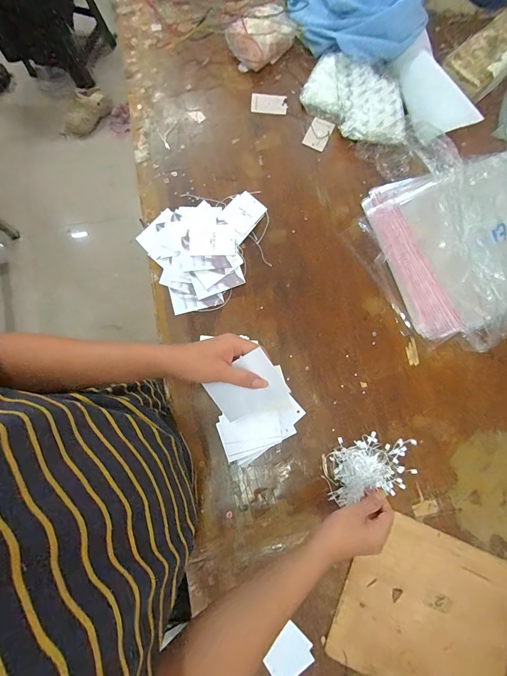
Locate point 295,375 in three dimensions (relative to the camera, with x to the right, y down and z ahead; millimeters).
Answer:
(80, 73, 613)

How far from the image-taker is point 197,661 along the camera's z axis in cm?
32.2

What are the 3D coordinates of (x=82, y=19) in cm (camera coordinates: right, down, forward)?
(-79.0, -147.6, 147.4)

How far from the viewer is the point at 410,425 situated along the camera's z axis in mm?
597

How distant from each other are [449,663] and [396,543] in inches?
7.23

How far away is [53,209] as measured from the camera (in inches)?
59.16

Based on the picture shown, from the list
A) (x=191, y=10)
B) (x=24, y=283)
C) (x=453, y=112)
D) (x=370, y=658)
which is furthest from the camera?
(x=24, y=283)

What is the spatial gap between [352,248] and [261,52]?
469 mm

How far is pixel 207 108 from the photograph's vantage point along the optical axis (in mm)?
718

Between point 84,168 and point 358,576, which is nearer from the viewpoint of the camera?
point 358,576

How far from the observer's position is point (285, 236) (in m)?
0.67

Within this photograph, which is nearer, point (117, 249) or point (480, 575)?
point (480, 575)

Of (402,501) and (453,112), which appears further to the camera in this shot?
(453,112)

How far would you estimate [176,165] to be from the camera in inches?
27.48

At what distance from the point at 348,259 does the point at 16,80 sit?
184.6 cm

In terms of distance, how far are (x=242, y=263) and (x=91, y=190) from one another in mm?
1268

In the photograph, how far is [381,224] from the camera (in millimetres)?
658

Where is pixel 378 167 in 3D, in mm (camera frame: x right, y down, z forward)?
(273, -370, 691)

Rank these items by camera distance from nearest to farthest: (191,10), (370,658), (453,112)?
(370,658) < (453,112) < (191,10)

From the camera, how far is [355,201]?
27.11 inches

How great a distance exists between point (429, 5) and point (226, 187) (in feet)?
2.29

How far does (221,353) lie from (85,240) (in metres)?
1.43

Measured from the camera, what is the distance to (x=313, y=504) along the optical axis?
0.57 metres
